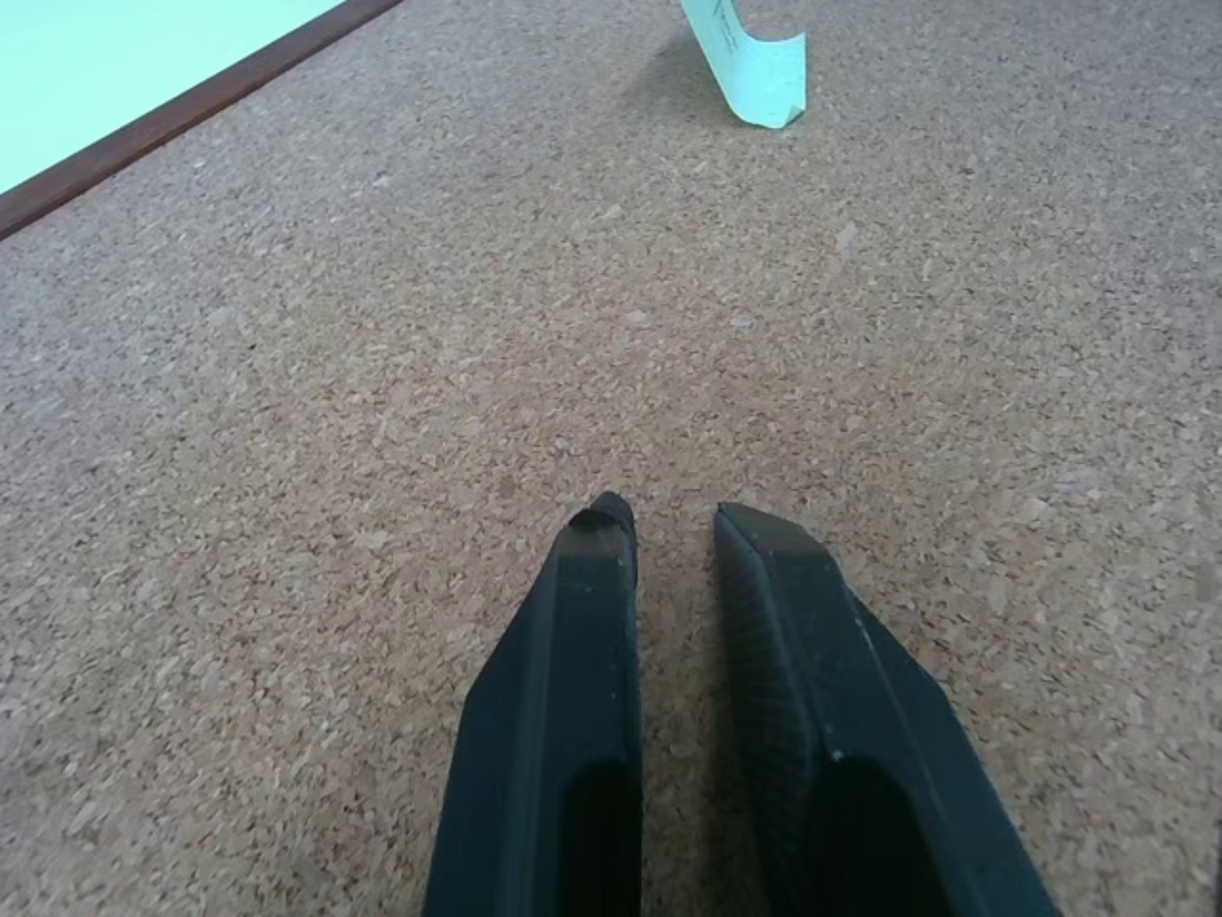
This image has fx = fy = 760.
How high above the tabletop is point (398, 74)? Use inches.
0.0 inches
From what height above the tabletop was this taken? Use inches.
3.6 inches
